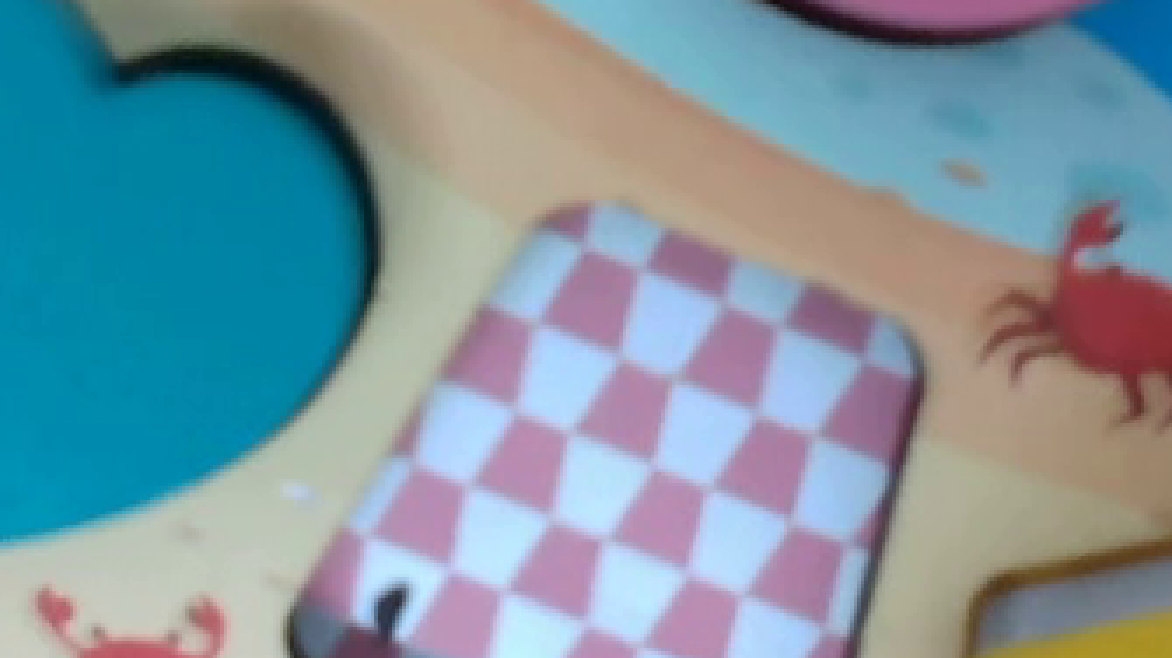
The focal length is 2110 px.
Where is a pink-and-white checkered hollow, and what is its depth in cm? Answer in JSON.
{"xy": [627, 519], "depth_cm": 10.4}
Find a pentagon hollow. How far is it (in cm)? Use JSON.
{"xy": [1156, 565], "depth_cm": 10.0}
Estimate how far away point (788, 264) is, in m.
0.10
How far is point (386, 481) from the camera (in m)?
0.10
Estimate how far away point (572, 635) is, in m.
0.11
